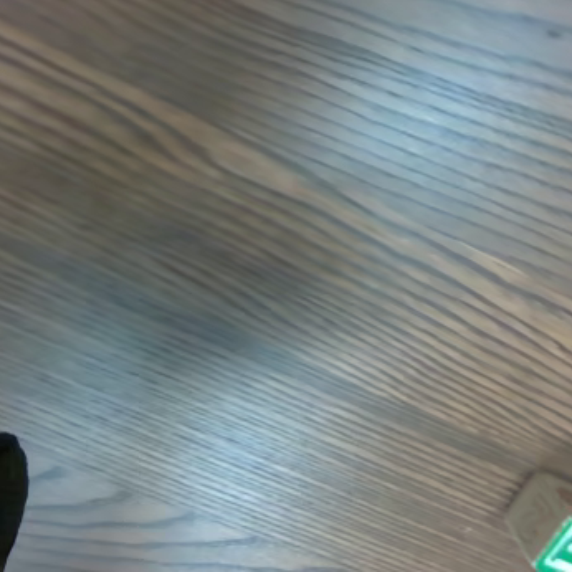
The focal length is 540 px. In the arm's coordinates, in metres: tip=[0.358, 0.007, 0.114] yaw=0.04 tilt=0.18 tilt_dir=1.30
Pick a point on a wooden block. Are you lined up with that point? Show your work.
Wooden block: pixel (549, 524)
Where the gripper would land: (280, 275)
Offset right in the picture ≈ 0.114 m
Offset up in the picture ≈ -0.104 m
Picture right, in the arm's axes = (cos(yaw), sin(yaw)) = (cos(0.04), sin(0.04)) = (0.999, 0.040)
Picture up, in the arm's axes = (-sin(yaw), cos(yaw)) = (-0.040, 0.999)
Move = offset right * picture right + offset up * picture up = 0.114 * (0.999, 0.040) + (-0.104) * (-0.040, 0.999) = (0.118, -0.099) m
Goal = tip + move = (0.358, 0.007) + (0.118, -0.099) = (0.476, -0.092) m
Distance to move = sqrt(0.118^2 + (-0.099)^2) = 0.154 m
Lined up (within 0.02 m)? 0.154 >= 0.02, so no
